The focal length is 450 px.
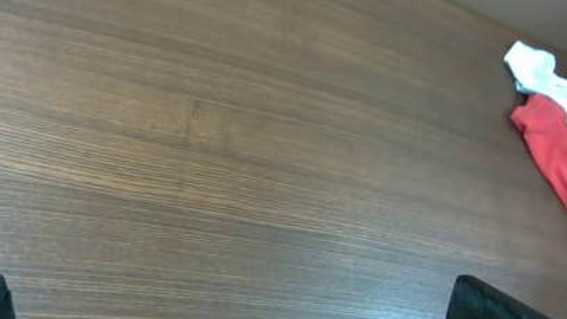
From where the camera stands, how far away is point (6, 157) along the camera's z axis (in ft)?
0.967

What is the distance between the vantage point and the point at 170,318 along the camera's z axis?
0.312 m

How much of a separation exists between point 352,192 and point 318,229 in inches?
2.27

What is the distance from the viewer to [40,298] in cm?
27.5

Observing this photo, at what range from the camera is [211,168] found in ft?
1.224

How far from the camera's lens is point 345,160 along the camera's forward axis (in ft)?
1.477

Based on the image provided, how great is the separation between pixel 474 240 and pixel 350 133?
172 millimetres

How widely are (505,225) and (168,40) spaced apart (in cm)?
41.2

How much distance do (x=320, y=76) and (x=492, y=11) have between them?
14.68 inches

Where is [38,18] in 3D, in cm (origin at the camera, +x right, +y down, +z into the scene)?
(-20.1, -11.6, 34.5)

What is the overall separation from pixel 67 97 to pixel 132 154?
68 mm

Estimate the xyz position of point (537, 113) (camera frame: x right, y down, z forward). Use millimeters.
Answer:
(325, -61, 615)

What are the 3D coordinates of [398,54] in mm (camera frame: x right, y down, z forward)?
(138, -128, 560)

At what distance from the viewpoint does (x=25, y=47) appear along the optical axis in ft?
1.086

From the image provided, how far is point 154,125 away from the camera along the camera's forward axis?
0.362m

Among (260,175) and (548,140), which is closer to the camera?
(260,175)

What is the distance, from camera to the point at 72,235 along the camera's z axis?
0.299 meters

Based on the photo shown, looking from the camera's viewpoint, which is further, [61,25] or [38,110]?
[61,25]

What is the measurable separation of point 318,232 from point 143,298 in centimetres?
16.1

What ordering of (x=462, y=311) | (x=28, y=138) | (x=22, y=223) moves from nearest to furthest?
(x=462, y=311) → (x=22, y=223) → (x=28, y=138)

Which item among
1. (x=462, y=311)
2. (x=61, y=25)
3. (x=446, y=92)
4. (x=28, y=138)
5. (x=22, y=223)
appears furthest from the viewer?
(x=446, y=92)

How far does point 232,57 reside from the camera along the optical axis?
431 millimetres
